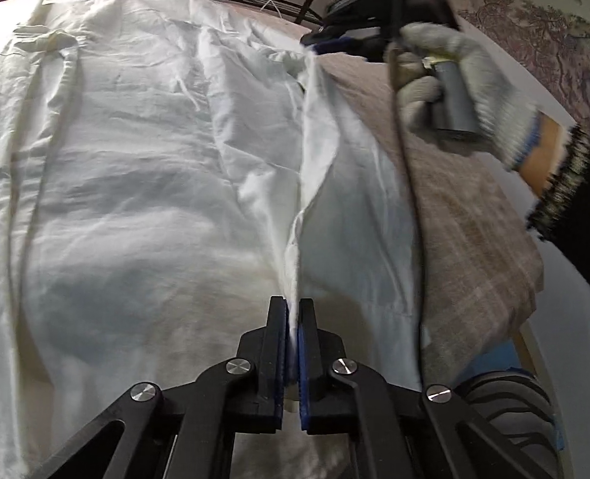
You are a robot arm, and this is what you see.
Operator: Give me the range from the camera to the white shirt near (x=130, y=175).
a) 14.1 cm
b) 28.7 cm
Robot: a
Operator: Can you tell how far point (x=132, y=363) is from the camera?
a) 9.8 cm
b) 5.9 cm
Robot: a
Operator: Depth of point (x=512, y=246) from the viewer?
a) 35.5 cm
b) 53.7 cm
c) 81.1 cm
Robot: a
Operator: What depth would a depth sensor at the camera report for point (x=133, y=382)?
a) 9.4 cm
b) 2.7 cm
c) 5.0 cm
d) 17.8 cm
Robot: a
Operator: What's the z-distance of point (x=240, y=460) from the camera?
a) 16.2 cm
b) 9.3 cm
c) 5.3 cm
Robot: b
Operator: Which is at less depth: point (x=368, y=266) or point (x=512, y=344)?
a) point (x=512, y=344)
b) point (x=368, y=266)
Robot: b
